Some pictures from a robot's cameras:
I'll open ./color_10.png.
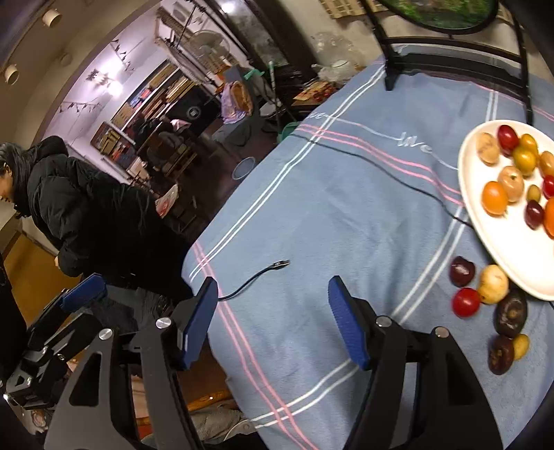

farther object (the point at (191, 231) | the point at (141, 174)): The point at (141, 174).
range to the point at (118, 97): 9.5 feet.
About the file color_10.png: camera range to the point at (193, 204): 6.9 feet.
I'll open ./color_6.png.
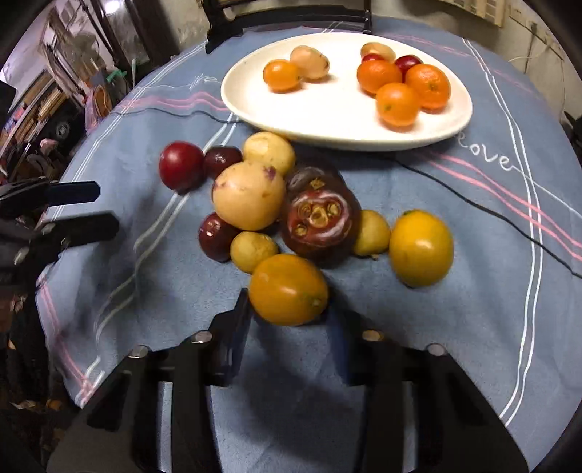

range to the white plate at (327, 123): 0.6 feet.
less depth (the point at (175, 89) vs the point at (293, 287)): The point at (293, 287).
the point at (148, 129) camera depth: 0.8 feet.
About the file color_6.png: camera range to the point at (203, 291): 0.5 feet.
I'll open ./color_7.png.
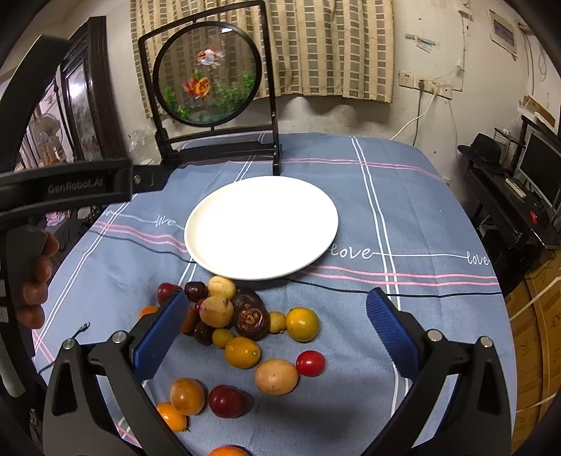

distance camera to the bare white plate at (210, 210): 1.3 feet.
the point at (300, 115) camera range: 3.5 feet.
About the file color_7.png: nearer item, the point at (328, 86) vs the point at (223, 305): The point at (223, 305).
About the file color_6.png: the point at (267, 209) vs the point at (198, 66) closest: The point at (267, 209).
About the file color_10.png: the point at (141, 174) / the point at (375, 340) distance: 14.5 feet.
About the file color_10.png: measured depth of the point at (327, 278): 0.8 feet.
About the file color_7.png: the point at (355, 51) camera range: 2.1 feet.
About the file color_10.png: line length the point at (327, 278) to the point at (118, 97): 16.6 feet.
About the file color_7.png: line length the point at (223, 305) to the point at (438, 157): 4.5 feet.
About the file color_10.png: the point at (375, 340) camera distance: 0.2 feet.
